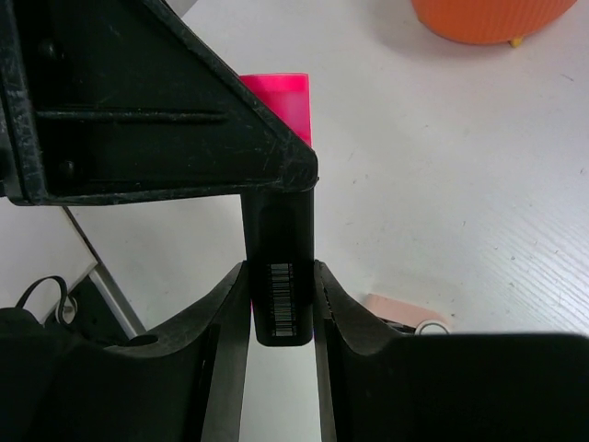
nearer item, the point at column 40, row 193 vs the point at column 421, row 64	point at column 40, row 193
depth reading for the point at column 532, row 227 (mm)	276
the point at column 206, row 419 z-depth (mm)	68
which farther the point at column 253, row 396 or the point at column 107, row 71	point at column 253, row 396
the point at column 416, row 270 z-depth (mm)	295
